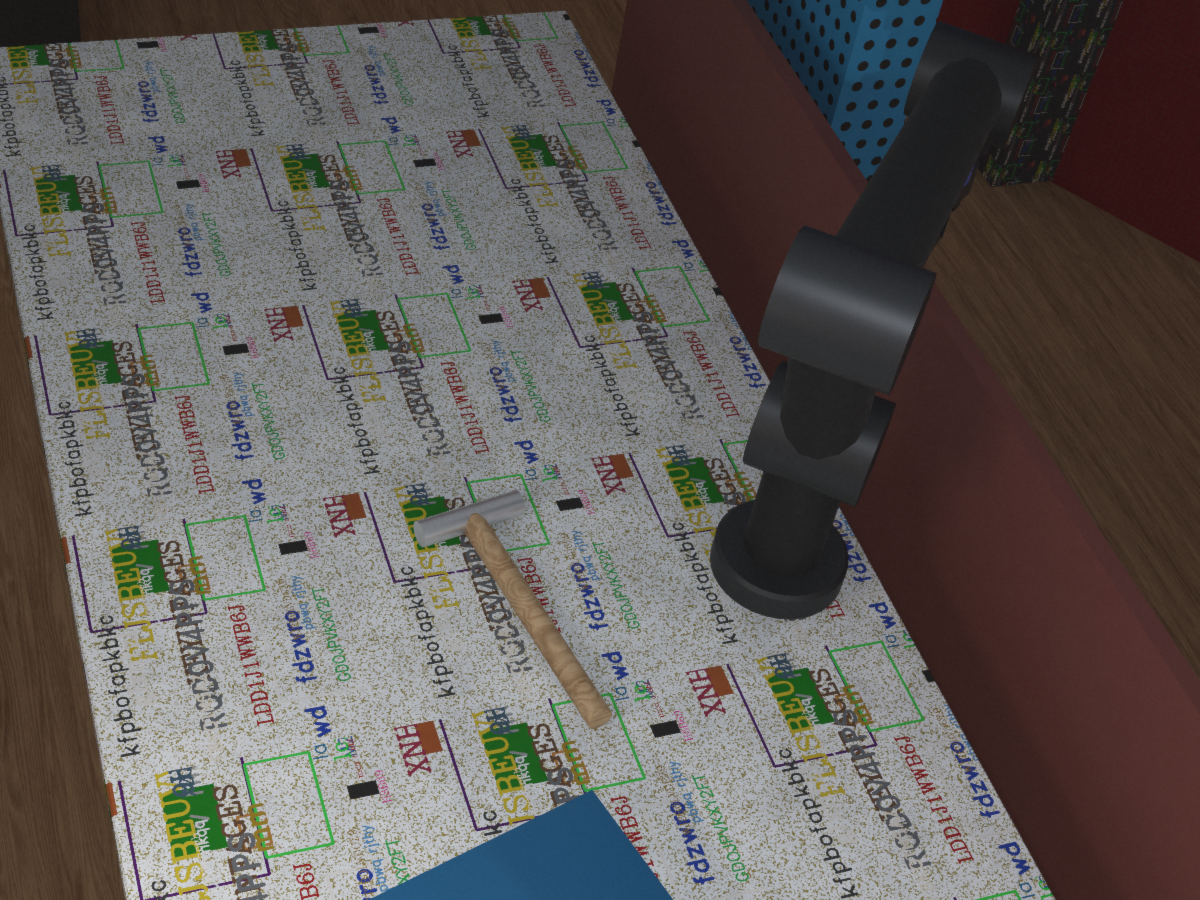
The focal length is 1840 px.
Question: Compute the depth difference, the point at (419,57) minus the hammer at (517,592). (in feet) Roughly is fine. Just the number.
Answer: 2

Question: What's the z-distance of the point at (774,358) from the camera? (in feet) Roughly is fine. Just the number.
Answer: 7

Question: Estimate how far from the lens the point at (851,511) is. (in feet) Roughly is fine. Just the number.
Answer: 7

Question: What distance is the point at (773,615) from the camera at? (in feet) Roughly is fine. Just the number.
Answer: 6

